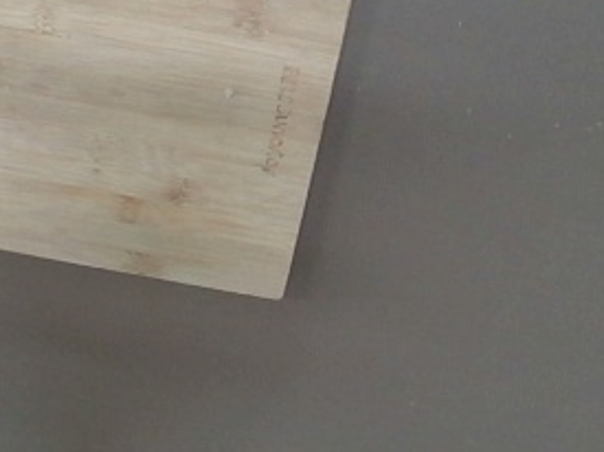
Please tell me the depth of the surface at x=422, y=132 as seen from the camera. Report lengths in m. 0.547
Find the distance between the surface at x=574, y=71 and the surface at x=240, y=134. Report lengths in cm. 20.5
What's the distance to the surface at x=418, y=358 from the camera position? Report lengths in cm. 60.7
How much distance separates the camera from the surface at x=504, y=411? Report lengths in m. 0.626
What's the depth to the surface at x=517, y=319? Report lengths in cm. 60.0
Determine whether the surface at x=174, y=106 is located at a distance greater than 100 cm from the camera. no
